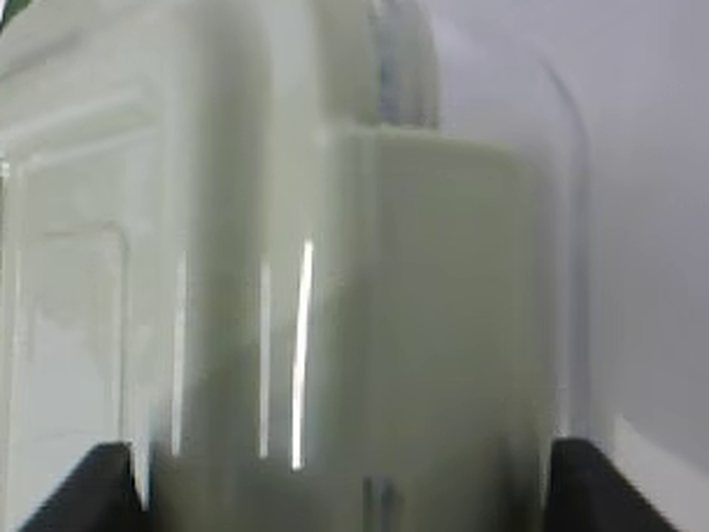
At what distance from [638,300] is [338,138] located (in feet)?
0.217

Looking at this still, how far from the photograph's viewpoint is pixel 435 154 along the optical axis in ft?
0.338

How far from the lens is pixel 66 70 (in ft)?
0.473

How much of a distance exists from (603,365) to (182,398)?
0.230 feet

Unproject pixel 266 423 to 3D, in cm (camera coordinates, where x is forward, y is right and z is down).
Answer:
(10.1, -0.8, 1.4)

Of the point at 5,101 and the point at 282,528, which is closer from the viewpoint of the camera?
the point at 282,528

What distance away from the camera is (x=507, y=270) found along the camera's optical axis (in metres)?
0.109

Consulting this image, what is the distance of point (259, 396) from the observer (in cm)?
10.2

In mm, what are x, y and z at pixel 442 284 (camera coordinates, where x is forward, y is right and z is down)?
(103, 8, 2)

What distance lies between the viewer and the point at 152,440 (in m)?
0.111

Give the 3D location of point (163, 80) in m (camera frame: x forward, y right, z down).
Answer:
(0.118, -0.020, -0.019)

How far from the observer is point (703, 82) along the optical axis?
0.144 metres

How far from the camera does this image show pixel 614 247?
0.154m

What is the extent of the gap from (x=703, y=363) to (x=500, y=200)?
4.9cm

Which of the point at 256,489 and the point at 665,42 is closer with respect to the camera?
the point at 256,489

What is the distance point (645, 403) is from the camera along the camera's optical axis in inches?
5.90

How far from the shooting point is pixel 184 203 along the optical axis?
0.109m

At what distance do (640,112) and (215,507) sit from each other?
0.082 metres

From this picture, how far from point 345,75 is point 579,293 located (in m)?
0.068

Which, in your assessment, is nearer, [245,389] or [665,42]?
[245,389]

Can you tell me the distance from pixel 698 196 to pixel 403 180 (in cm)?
5.9
